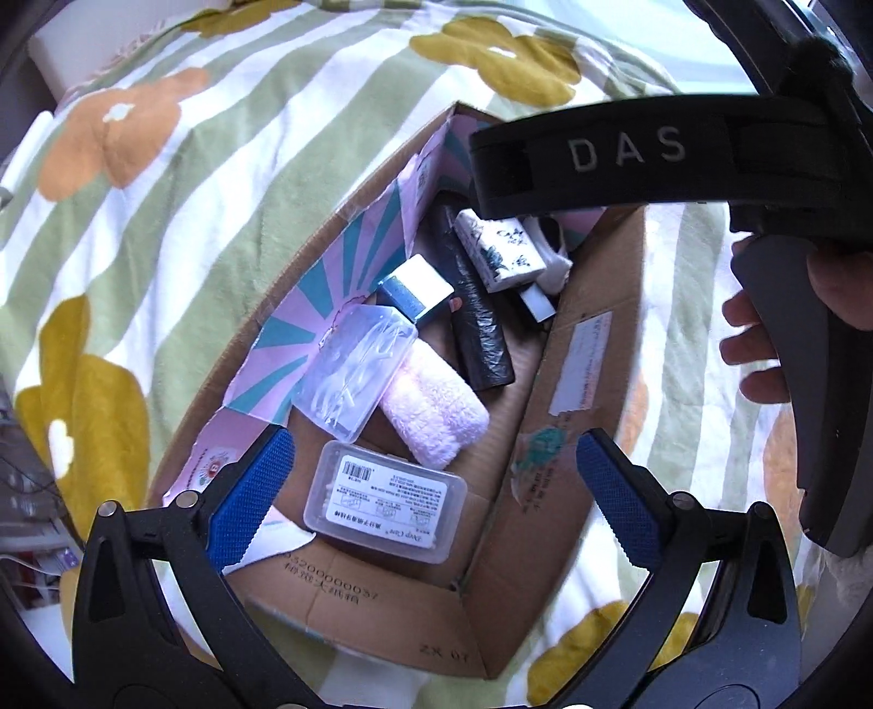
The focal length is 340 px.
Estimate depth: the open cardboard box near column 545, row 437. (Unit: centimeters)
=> 18.5 centimeters
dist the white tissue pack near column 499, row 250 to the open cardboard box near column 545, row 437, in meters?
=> 0.128 meters
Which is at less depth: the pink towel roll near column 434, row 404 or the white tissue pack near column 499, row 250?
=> the pink towel roll
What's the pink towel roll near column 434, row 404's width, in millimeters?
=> 63 millimeters
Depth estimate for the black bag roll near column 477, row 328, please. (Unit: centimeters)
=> 23.1 centimeters
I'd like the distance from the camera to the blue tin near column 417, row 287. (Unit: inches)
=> 8.7 inches
